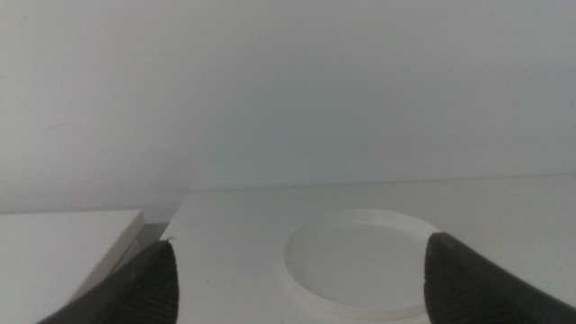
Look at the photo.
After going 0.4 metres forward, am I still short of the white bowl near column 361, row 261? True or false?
false
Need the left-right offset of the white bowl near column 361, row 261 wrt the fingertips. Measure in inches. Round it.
right by 3 inches
